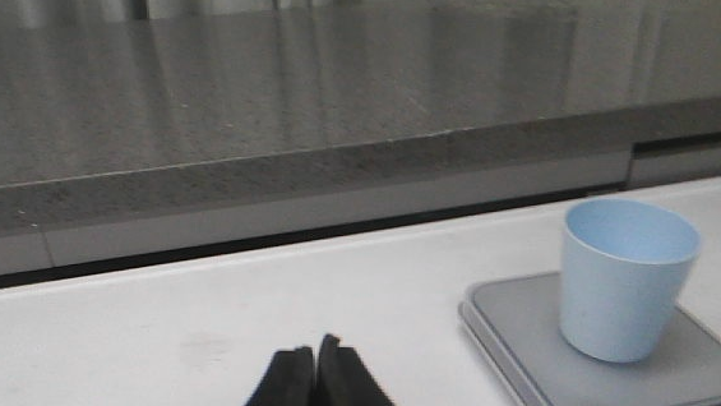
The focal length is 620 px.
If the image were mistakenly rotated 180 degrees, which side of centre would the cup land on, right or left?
left
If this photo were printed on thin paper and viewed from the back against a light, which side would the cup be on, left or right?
left
